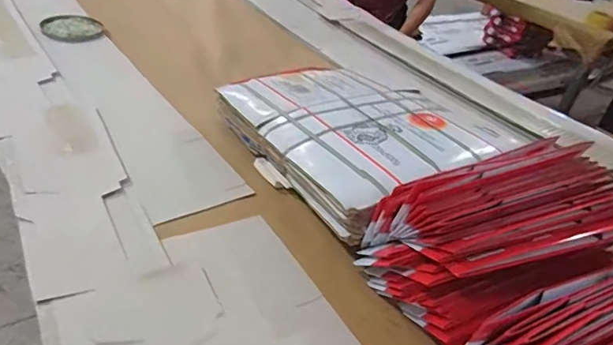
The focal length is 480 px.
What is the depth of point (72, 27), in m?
1.347
